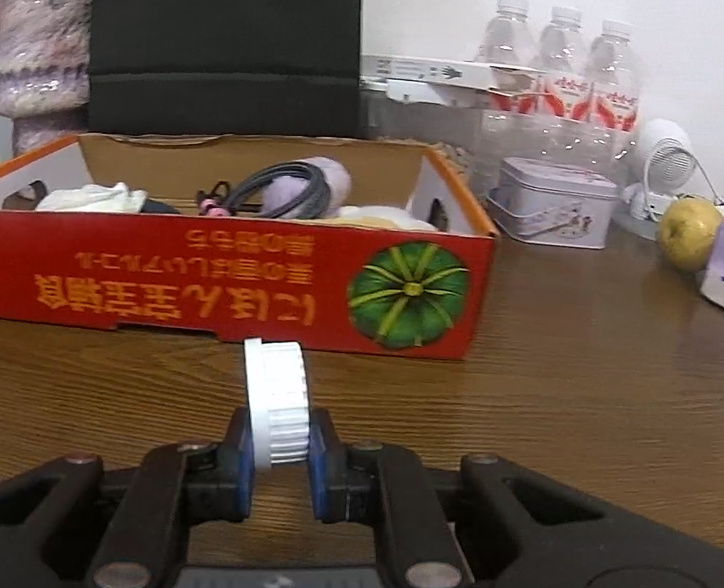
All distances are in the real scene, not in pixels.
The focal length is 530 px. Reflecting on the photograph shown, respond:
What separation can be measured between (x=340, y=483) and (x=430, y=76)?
0.398 metres

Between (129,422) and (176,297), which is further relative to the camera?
(176,297)

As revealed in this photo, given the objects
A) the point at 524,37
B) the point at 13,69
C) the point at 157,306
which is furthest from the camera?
the point at 524,37

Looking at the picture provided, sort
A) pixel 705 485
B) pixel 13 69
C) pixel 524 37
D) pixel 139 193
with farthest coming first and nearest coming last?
pixel 524 37
pixel 13 69
pixel 139 193
pixel 705 485

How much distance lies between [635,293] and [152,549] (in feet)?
1.354

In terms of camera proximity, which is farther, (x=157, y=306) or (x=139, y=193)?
(x=139, y=193)

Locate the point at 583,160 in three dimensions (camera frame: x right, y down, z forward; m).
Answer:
(0.240, -0.140, 0.519)

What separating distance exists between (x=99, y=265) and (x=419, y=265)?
16.0 cm

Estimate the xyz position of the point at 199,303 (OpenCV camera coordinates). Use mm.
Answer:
(-81, 5, 257)

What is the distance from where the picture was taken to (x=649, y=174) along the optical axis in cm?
50.4

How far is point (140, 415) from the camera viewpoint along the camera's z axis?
21.3 centimetres

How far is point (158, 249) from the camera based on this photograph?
0.793 ft

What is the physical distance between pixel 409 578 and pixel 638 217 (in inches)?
22.87

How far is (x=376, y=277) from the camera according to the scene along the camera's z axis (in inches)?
9.92

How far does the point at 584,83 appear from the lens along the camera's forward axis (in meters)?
0.488

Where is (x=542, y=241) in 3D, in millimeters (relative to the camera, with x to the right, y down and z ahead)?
(164, -46, 458)

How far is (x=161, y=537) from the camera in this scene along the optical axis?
0.201 feet

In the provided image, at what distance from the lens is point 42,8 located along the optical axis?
1.231 ft

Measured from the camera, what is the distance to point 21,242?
236 mm

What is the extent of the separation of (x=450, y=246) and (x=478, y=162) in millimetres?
282

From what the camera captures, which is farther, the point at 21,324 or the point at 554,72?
the point at 554,72

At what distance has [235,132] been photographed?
1.455 ft

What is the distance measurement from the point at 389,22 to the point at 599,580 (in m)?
0.556
